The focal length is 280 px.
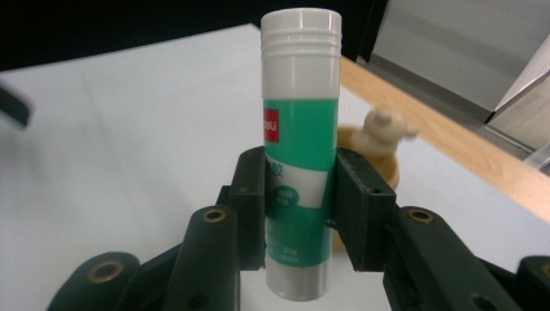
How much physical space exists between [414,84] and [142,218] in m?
1.500

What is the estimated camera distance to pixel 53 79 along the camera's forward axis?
0.375m

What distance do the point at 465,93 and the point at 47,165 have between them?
1.532 metres

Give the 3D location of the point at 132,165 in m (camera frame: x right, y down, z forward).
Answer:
(-0.142, 0.010, 0.282)

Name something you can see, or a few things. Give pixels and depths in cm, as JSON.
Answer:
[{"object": "glue stick", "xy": [301, 130], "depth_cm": 8.2}]

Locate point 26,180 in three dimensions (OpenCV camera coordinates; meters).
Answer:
(-0.230, 0.024, 0.259)

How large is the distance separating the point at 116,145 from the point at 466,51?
143.6 cm

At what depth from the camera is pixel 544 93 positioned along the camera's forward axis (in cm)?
144.4

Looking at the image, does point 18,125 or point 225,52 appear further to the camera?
point 225,52

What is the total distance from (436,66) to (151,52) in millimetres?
1341

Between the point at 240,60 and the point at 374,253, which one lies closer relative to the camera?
the point at 374,253

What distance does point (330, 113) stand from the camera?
3.28 inches

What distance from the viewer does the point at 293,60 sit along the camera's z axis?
0.077 meters

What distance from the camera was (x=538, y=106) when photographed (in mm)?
1356

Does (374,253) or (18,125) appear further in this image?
(18,125)

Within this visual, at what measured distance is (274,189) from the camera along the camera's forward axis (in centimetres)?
9.1

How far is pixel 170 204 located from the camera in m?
0.253

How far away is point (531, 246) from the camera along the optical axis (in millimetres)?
239
